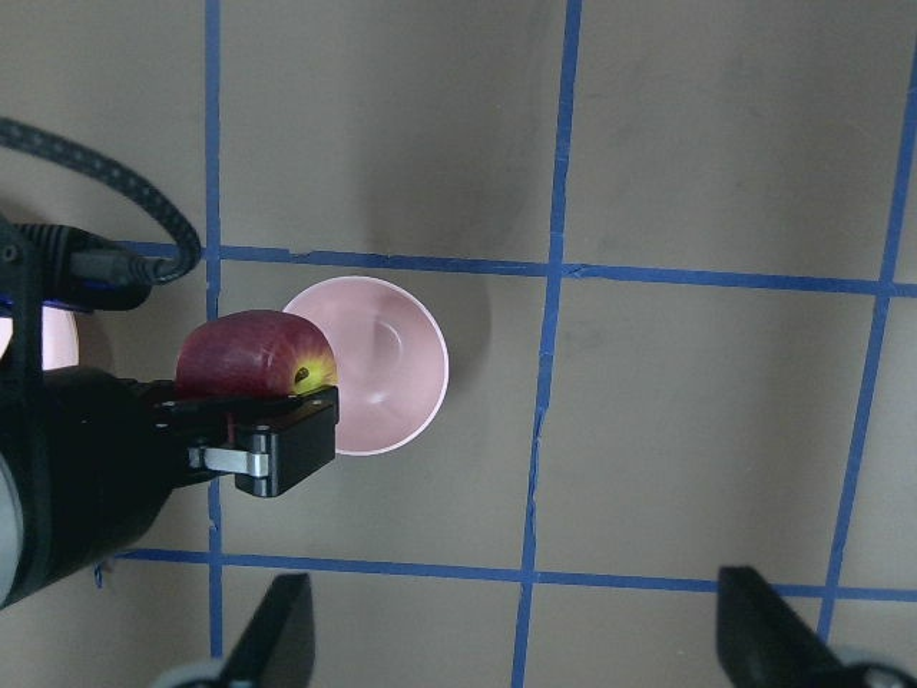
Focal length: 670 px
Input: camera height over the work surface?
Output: The camera is 47.8 cm above the work surface.
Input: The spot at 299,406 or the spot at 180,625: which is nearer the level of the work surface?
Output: Of the spot at 299,406 and the spot at 180,625, the spot at 180,625 is lower.
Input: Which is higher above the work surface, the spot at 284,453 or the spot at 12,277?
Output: The one that's higher is the spot at 12,277.
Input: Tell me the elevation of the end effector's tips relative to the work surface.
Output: The tool tip's height over the work surface is 33.0 cm.
